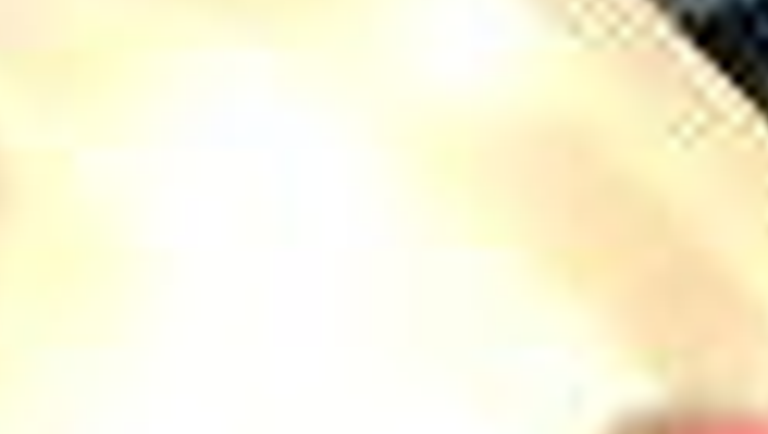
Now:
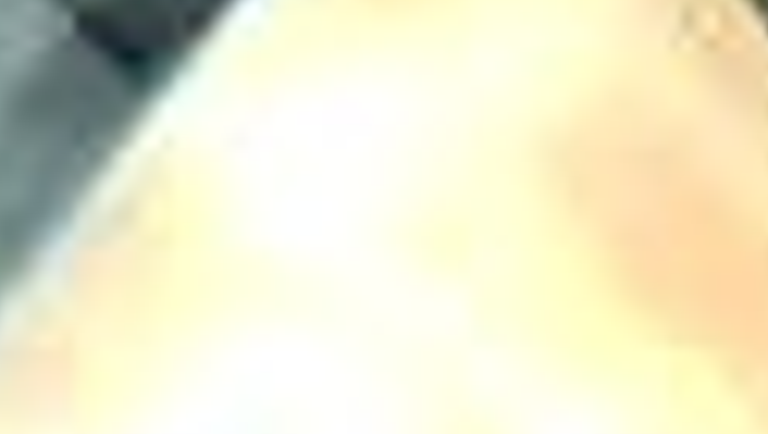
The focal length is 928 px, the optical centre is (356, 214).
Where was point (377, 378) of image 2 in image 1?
[161, 328]
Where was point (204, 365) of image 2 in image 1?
out of view
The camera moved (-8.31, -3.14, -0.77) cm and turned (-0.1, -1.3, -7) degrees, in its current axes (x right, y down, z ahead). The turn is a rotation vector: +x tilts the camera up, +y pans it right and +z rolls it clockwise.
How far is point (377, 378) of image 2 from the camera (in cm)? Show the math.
Match in image 1: (161, 328)
Lens distortion: small
With the camera's turn undone = (161, 328) rotated by (0.1, 1.3, 7) degrees = (171, 303)
Disparity in x = 171 - 377 = -206 px
Pixels from centre = 171 - 356 = -185 px
Depth = (focal length * move right - pixels from centre * move ahead) / disparity = (928 * (-8.31) - (-185) * (-0.77)) / (-206) = (-7711.68 - 142.45) / (-206) = -7854.13 / (-206) = 38.1 cm
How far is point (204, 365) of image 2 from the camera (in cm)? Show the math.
Match in image 1: out of view, so can't triangulate
Depth by eye: about 34.4 cm
